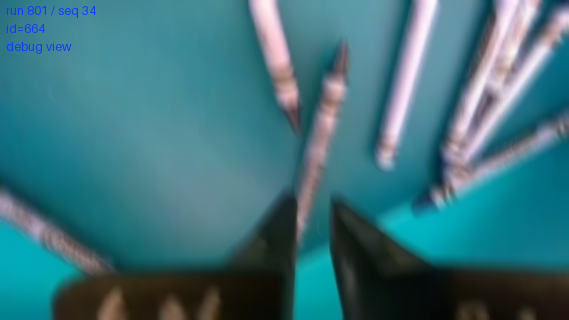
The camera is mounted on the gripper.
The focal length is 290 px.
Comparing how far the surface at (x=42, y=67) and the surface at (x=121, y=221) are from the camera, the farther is the surface at (x=121, y=221).
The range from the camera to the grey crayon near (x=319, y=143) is 112 mm.
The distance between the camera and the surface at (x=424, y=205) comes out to 140 mm.
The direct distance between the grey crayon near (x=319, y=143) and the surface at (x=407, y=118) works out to 39 mm.
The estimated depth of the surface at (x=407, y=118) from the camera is 117 mm.
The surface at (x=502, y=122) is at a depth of 128 mm.
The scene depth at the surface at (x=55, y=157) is 97 mm.
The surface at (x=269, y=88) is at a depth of 99 mm.
